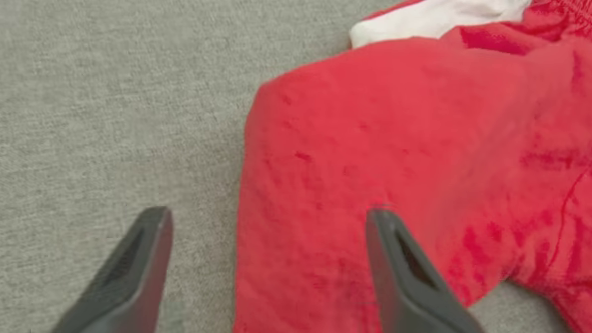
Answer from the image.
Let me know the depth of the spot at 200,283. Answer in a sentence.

The camera is 14.7 cm from the spot at 200,283.

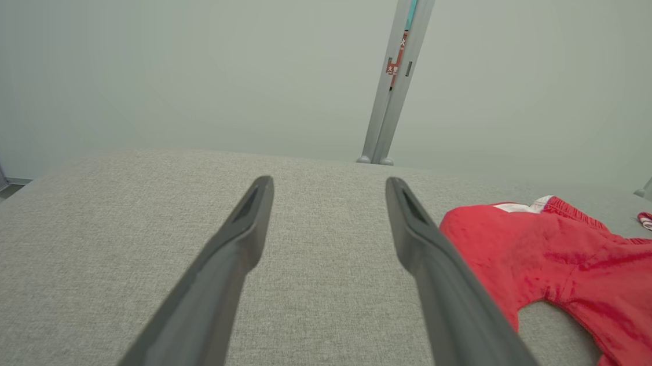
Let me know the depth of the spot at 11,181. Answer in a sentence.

The camera is 71.5 cm from the spot at 11,181.

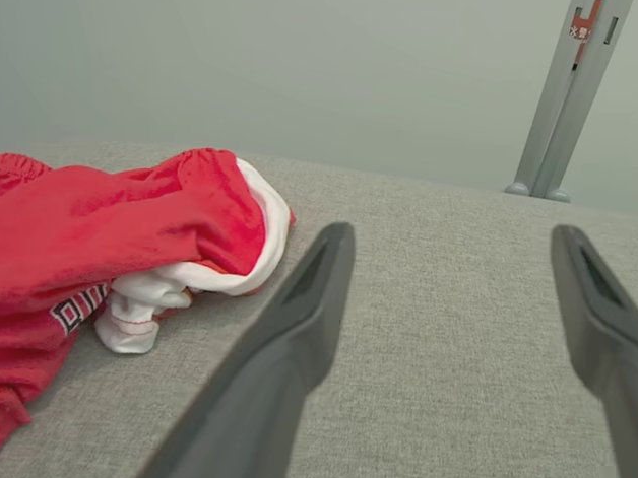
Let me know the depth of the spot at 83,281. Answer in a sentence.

The camera is 21.4 cm from the spot at 83,281.

